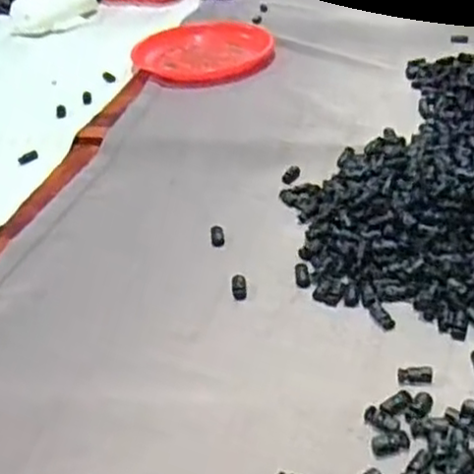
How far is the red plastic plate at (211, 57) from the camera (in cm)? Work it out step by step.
Endpoints: (130, 58), (275, 49)
True size ≈ 23.9 cm
Size in the image = sqrt((275 - 130)^2 + (58 - 49)^2) = 145 px
Focal length ≈ 700 px
Distance = focal length * true size / size in the image = 700 * 23.9 / 145 = 115.4 cm
